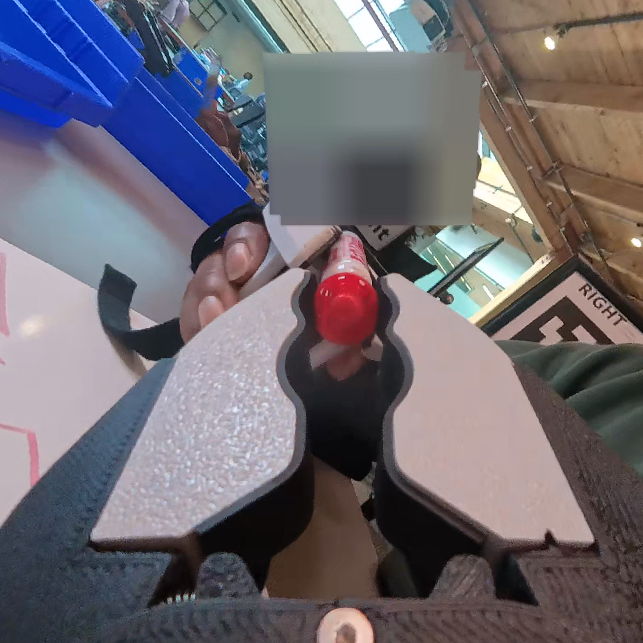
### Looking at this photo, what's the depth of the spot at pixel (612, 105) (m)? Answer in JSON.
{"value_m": 3.714}

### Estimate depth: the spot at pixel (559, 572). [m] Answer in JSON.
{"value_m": 0.059}

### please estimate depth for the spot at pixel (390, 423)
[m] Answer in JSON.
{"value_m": 0.081}

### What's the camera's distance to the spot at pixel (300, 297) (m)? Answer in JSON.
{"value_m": 0.118}

